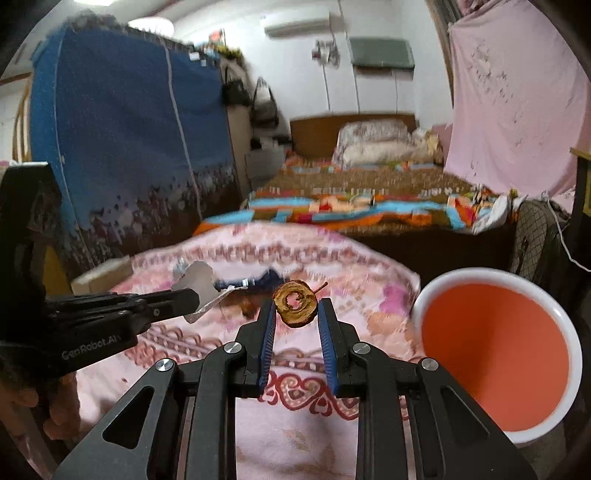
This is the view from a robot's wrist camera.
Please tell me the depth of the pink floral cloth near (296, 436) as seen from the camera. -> 9.1 centimetres
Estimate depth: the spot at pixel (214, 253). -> 32.1 centimetres
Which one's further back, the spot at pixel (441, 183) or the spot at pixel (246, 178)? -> the spot at pixel (246, 178)
